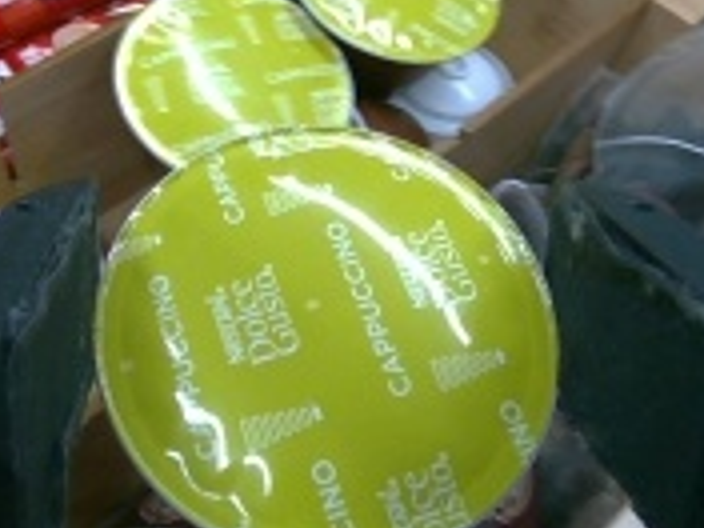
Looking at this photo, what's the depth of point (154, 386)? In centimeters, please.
8.4 centimeters.
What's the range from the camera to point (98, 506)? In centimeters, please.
Roughly 17.2 centimeters from the viewpoint.
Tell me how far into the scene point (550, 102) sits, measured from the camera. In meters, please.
About 0.205 meters.
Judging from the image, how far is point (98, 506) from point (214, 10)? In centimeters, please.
~10.9 centimeters
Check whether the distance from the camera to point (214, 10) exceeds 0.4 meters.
no
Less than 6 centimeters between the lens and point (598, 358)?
no
